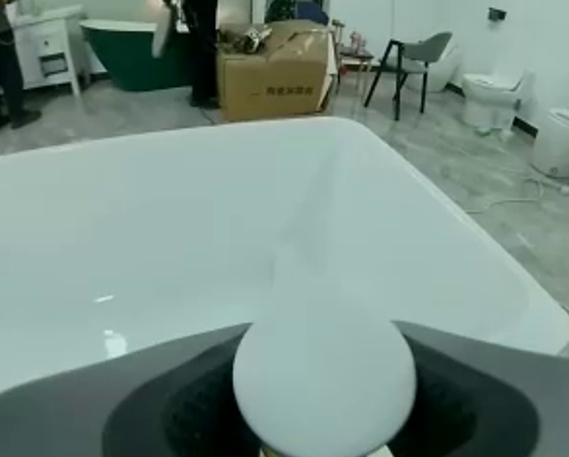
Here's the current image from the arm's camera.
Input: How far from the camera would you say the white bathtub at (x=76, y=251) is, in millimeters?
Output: 728 millimeters
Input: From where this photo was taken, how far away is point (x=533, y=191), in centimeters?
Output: 154.9 centimeters
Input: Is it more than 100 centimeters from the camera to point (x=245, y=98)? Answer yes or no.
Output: yes
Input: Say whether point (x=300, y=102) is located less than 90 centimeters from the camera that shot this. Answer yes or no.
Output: no
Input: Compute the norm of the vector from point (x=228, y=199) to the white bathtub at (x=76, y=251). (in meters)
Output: 0.445 meters
